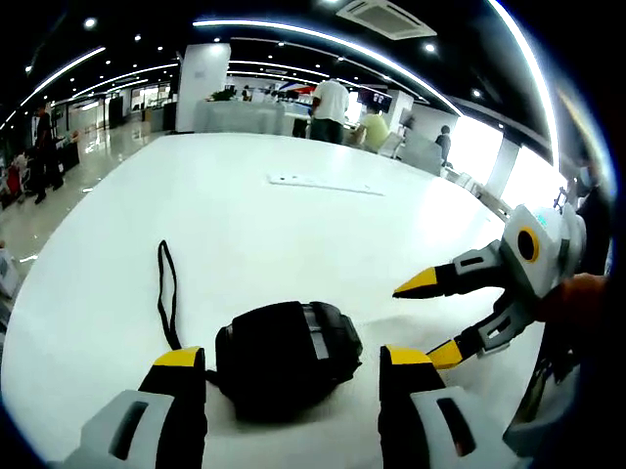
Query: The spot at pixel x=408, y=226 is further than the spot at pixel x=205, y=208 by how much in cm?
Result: The spot at pixel x=408, y=226 sits deeper in the scene than the spot at pixel x=205, y=208, by 9.9 cm.
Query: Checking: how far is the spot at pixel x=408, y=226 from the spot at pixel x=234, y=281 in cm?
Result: distance from the spot at pixel x=408, y=226 to the spot at pixel x=234, y=281 is roughly 36.6 cm
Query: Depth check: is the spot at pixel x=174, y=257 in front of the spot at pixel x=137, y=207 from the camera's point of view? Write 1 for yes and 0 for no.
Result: 1
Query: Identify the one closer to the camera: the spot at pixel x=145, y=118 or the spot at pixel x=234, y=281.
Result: When the spot at pixel x=145, y=118 and the spot at pixel x=234, y=281 are compared by distance to the camera, the closer is the spot at pixel x=234, y=281.
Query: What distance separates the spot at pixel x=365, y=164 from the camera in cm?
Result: Measured from the camera, the spot at pixel x=365, y=164 is 73.9 cm away.
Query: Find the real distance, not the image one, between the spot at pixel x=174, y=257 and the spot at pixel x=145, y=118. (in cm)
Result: A straight line from the spot at pixel x=174, y=257 to the spot at pixel x=145, y=118 would be 581.1 cm long.
